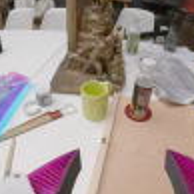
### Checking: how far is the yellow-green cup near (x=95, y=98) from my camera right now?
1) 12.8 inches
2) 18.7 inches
2

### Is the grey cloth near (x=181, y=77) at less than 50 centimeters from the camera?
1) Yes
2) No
2

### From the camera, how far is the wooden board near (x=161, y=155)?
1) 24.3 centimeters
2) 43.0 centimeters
2

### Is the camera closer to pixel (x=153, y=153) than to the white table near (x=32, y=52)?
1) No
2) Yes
2

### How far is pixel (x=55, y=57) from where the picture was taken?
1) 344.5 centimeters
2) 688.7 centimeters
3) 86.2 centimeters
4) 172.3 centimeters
3

